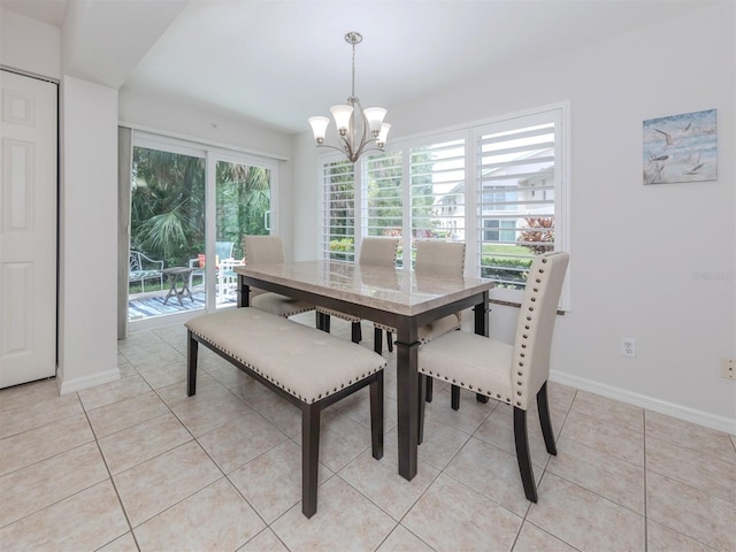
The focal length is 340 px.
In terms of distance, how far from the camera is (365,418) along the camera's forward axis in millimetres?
2023

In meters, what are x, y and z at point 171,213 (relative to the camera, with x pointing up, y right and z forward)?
(0.67, -2.10, 3.67)

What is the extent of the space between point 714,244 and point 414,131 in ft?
7.60

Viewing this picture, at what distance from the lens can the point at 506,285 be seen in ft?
8.84

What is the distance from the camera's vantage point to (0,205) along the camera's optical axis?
215 centimetres

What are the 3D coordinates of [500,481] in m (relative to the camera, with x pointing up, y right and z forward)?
(-0.90, 0.58, 1.51)

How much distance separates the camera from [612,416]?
204 cm

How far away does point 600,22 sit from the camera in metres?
2.04

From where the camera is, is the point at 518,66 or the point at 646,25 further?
the point at 518,66

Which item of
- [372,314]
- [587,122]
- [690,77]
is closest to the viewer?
[372,314]

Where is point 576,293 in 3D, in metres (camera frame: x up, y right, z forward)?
(-0.13, 1.46, 2.41)

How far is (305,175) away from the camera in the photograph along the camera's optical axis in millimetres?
4496

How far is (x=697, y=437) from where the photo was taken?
1.85 meters

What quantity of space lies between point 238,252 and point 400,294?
3221 mm

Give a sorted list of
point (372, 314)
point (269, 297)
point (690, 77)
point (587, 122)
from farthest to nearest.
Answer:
point (269, 297) > point (587, 122) > point (690, 77) > point (372, 314)

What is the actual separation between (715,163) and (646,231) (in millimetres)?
456

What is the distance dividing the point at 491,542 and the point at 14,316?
3.03m

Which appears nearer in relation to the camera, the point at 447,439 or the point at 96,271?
the point at 447,439

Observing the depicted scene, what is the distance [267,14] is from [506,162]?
6.20 feet

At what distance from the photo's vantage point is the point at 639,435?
6.09 feet

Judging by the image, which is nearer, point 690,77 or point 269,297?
point 690,77

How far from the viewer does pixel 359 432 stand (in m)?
1.87

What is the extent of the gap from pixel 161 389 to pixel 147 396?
0.34ft
